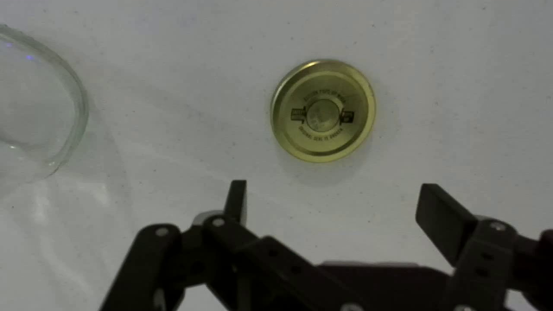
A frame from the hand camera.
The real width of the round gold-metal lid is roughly 66 mm.
